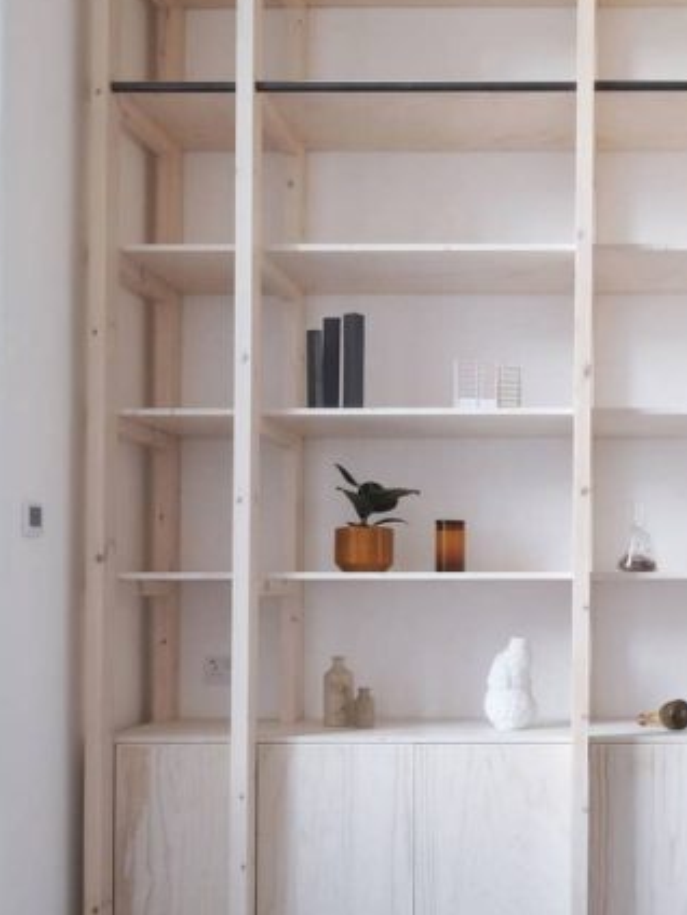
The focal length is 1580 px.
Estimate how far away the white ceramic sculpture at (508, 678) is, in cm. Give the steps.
Edges: (512, 637), (520, 731)
Real span ≈ 24.7 cm
Apparent span = √((520 − 512)² + (731 − 637)²) = 94 px
Depth = focal length × real span / apparent span = 1580 × 24.7 / 94 = 415.2 cm
